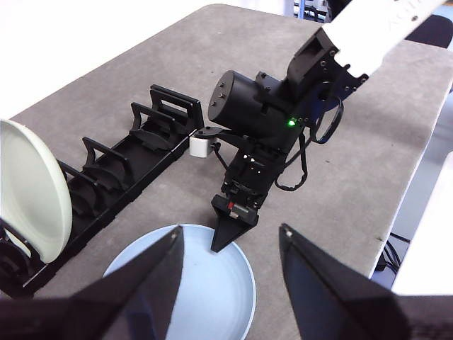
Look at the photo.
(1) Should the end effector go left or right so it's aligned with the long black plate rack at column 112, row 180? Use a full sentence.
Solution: From the hand's current position, the long black plate rack at column 112, row 180 is to the left.
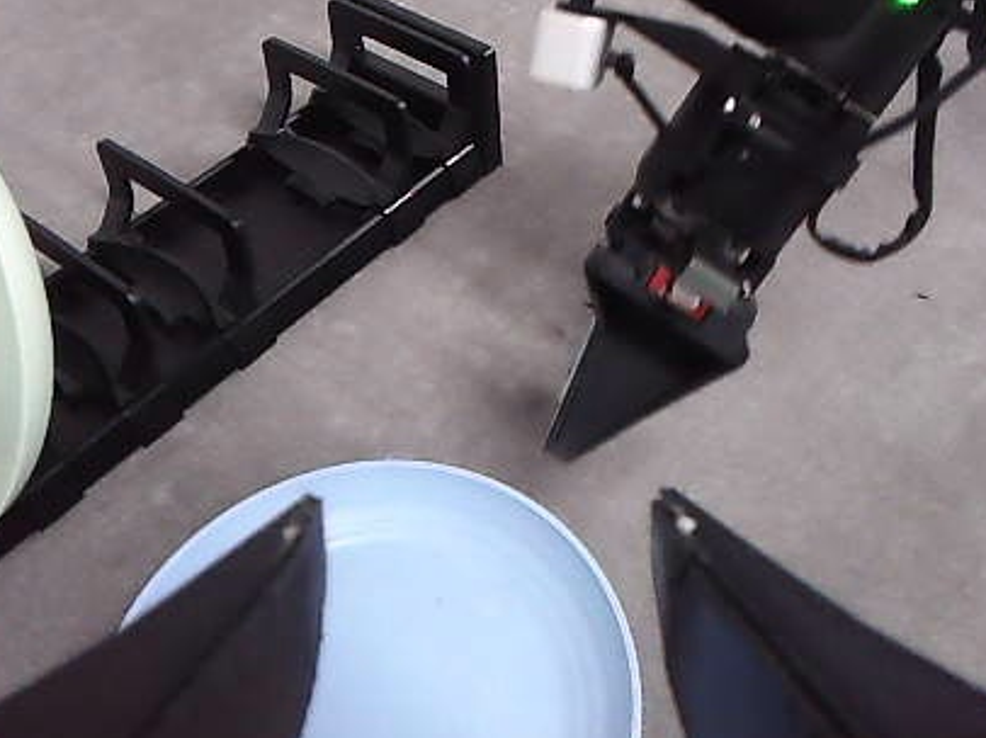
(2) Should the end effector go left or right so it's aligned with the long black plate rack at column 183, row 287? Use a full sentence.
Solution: From the hand's current position, the long black plate rack at column 183, row 287 is to the left.
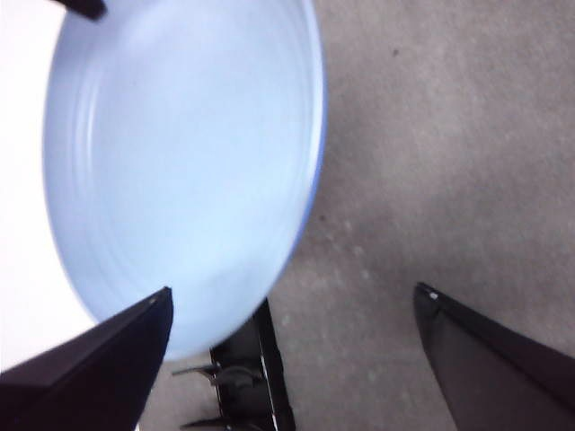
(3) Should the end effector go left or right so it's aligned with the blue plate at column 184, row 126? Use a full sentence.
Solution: From the hand's current position, the blue plate at column 184, row 126 is to the left.
